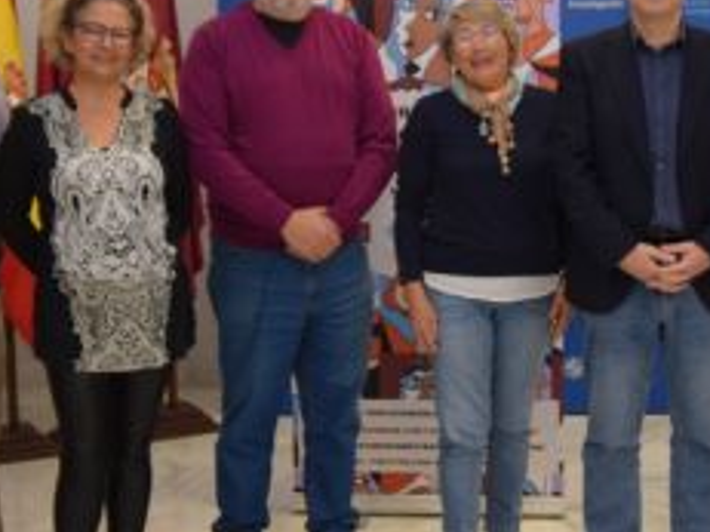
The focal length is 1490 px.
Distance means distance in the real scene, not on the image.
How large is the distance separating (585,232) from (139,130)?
1.04 meters

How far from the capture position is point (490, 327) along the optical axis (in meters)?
3.47

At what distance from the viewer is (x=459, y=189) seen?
11.2 feet

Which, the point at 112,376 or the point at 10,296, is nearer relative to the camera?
the point at 112,376

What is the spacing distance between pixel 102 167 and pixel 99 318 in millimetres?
336

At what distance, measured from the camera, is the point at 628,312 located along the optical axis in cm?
335

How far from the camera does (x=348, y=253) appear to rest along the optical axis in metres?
3.74

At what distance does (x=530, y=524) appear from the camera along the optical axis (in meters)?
4.33

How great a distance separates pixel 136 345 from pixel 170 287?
0.51ft

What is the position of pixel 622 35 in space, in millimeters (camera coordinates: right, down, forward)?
(611, -527, 3350)

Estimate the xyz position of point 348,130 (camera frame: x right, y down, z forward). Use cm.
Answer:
(-1, -33, 367)

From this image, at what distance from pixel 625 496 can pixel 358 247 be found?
2.99ft

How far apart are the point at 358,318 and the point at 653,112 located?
0.93m

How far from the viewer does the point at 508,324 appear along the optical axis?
3.45 m

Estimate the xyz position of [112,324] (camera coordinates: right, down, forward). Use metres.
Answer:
(-0.54, 0.13, 3.39)

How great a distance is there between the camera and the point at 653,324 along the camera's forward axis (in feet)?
11.1

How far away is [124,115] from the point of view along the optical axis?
3.45 metres

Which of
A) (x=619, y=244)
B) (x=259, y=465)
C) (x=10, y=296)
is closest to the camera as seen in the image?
(x=619, y=244)

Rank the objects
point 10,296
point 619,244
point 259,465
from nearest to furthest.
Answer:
point 619,244 → point 259,465 → point 10,296

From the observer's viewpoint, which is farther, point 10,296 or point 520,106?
point 10,296

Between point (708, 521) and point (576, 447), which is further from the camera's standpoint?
point (576, 447)

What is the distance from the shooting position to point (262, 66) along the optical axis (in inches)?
142

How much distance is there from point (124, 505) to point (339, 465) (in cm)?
57
